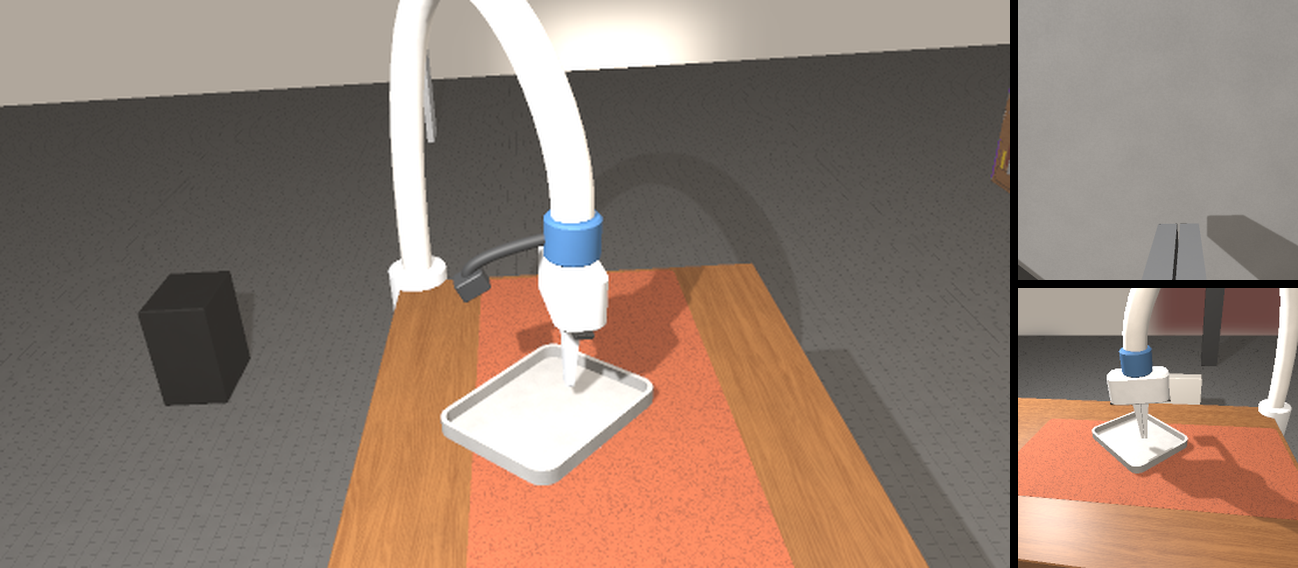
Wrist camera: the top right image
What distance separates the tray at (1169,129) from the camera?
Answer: Close to 0.169 m.
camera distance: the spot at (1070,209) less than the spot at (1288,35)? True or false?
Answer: false
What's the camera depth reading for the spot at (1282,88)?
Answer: The camera is 0.160 m from the spot at (1282,88).
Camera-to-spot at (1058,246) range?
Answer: Estimated at 0.195 m.
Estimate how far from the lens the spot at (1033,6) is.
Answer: Roughly 0.154 m.
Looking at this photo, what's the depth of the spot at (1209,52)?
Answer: I'd estimate 0.156 m.
